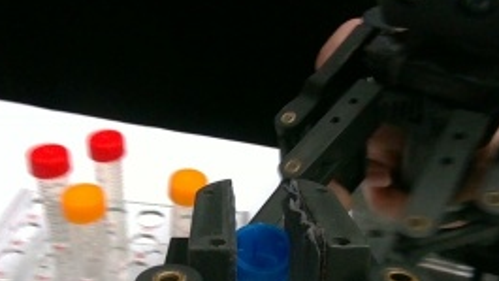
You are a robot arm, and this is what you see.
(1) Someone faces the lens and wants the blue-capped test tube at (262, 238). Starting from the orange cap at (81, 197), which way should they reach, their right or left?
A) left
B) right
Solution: A
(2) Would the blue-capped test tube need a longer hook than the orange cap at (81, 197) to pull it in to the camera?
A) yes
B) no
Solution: B
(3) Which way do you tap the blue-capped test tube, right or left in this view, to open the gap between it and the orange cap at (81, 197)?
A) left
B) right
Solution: B
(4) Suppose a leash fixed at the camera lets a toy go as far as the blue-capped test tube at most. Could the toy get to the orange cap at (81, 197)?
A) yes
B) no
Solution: B
